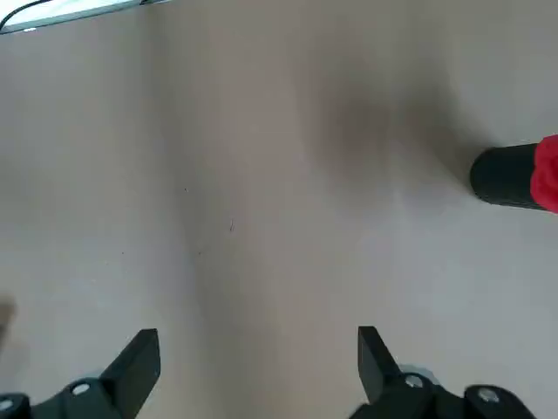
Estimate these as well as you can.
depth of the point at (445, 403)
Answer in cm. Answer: From the lens, the point at (445, 403) is about 9.4 centimetres away.
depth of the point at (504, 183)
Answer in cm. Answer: From the lens, the point at (504, 183) is about 46.7 centimetres away.
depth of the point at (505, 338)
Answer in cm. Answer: From the lens, the point at (505, 338) is about 59.9 centimetres away.
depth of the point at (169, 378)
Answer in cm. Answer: From the lens, the point at (169, 378) is about 59.9 centimetres away.
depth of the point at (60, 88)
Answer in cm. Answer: From the lens, the point at (60, 88) is about 55.0 centimetres away.
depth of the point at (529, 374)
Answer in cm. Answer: From the lens, the point at (529, 374) is about 60.5 centimetres away.
